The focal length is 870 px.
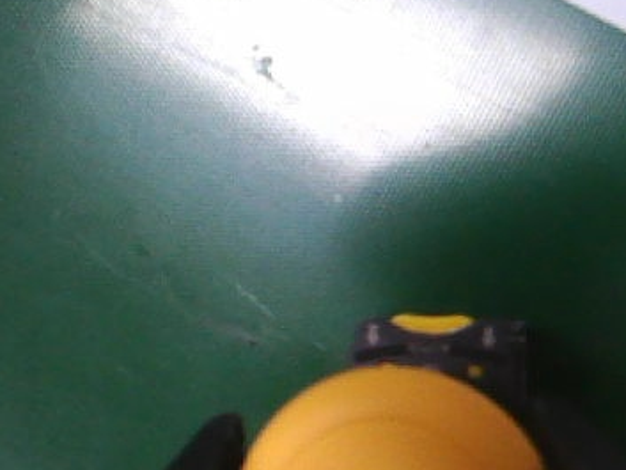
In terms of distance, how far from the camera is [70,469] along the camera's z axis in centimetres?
18.3

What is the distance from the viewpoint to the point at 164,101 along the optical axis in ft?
0.58

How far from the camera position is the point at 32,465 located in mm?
184

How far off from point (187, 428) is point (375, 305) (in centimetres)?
4.5

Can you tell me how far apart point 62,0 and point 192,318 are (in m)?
0.07

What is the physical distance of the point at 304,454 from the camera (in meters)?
0.09

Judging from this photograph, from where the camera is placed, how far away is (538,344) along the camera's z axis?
0.17 meters

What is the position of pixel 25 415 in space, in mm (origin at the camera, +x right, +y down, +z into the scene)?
(-58, 37, 184)

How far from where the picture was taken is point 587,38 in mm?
162

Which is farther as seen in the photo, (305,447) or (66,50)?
(66,50)

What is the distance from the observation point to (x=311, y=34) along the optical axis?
17.1 cm

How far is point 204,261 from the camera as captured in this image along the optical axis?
17.7cm

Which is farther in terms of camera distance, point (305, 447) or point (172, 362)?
point (172, 362)

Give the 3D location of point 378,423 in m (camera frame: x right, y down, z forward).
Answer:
(0.007, 0.020, 0.091)

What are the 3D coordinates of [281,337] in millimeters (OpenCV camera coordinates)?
(-6, 20, 175)

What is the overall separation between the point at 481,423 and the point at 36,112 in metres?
0.12

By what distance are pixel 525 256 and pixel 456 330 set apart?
0.05 meters

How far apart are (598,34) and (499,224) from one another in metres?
0.04

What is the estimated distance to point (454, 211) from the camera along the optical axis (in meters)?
0.17

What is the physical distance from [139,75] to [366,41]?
0.05 m
